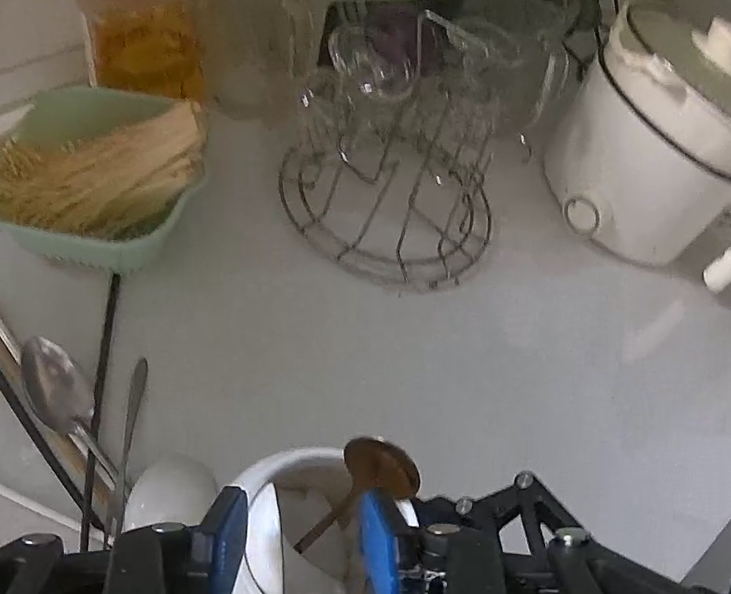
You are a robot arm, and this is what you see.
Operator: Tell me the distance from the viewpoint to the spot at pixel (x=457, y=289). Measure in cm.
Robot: 43.0
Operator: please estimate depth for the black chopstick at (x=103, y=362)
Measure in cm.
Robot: 33.3
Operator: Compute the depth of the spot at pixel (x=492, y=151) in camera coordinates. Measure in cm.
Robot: 53.1
